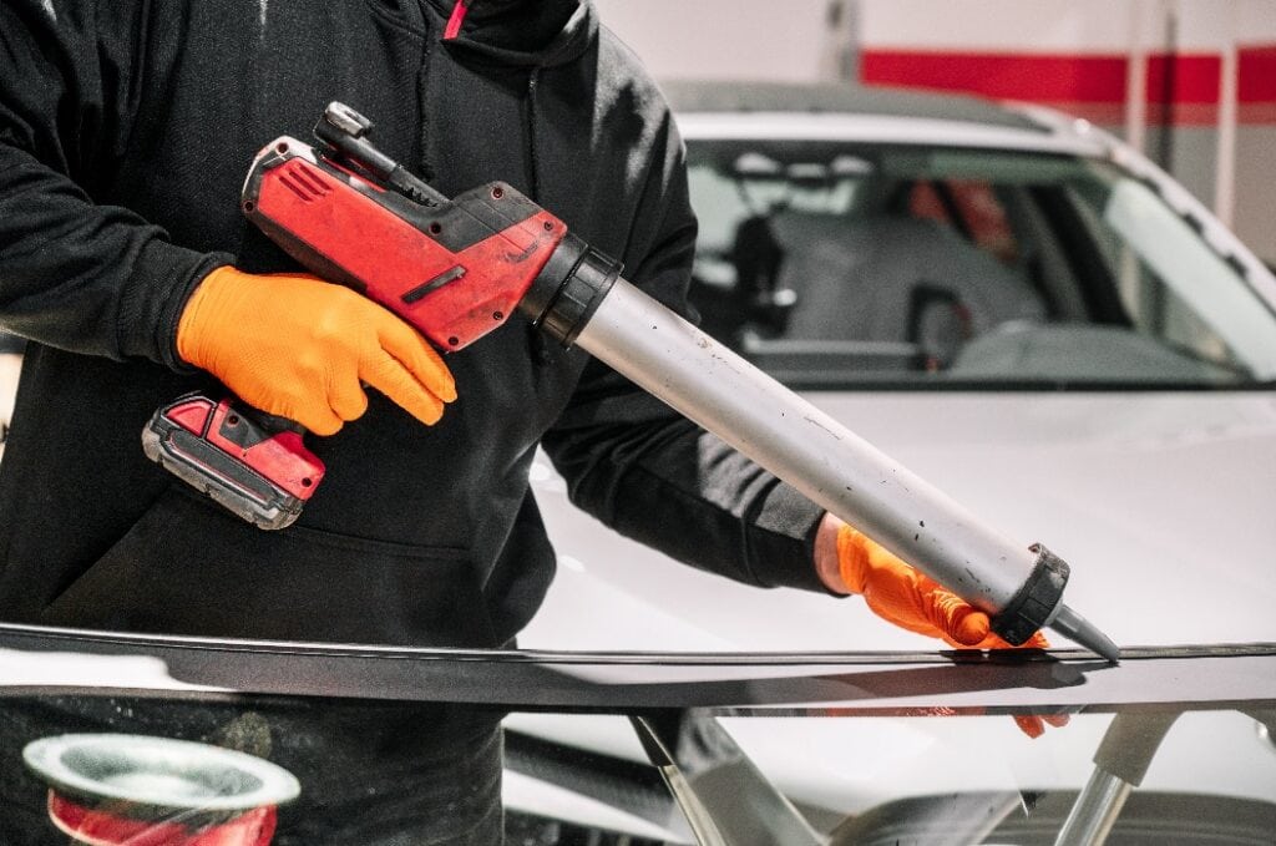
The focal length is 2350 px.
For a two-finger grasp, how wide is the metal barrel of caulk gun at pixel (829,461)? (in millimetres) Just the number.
50
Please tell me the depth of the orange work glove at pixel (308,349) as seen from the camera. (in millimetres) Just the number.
1463
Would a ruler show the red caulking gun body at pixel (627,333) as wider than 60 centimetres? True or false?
false
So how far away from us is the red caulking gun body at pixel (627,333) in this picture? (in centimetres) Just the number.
149.1
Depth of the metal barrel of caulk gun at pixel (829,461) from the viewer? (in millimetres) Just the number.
1494
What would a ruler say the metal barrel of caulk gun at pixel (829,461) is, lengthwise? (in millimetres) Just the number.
414
